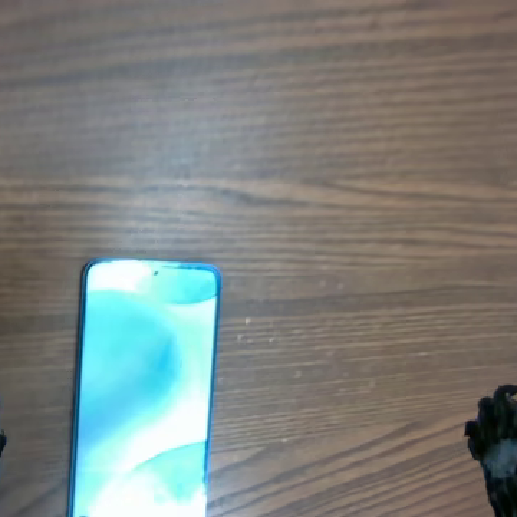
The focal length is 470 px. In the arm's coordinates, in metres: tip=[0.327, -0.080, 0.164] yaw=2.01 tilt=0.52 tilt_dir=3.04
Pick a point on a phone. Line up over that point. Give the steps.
Phone: pixel (151, 299)
Where the gripper would land: (136, 314)
Gap right in the picture ≈ 0.008 m
Gap up in the picture ≈ 0.008 m
Picture right, in the arm's axes = (cos(yaw), sin(yaw)) = (cos(2.01), sin(2.01)) = (-0.425, 0.905)
Picture up, in the arm's axes = (-sin(yaw), cos(yaw)) = (-0.905, -0.425)
Move = gap right * picture right + gap up * picture up = 0.008 * (-0.425, 0.905) + 0.008 * (-0.905, -0.425) = (-0.011, 0.004) m
Target = tip + move = (0.327, -0.080) + (-0.011, 0.004) = (0.316, -0.076) m
Length of the move = sqrt((-0.011)^2 + 0.004^2) = 0.012 m
Lined up before the move (within 0.02 m)? 0.012 < 0.02, so yes
